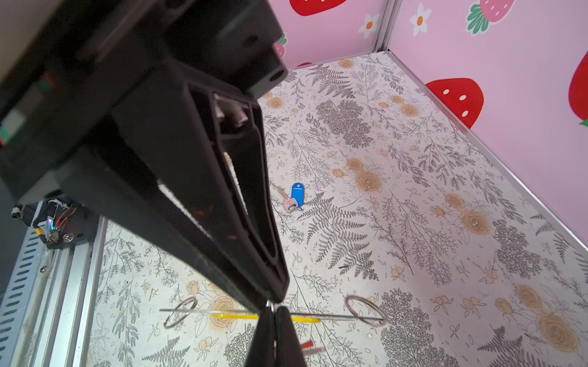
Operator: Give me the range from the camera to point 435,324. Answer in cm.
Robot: 32.0 centimeters
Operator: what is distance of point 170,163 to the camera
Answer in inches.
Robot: 2.5 inches
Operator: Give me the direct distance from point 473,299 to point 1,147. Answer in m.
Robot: 0.458 meters
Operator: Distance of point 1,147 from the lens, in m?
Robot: 0.065 meters
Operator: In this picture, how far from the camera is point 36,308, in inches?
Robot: 12.1 inches
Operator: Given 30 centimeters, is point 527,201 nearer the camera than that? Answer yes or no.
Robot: no
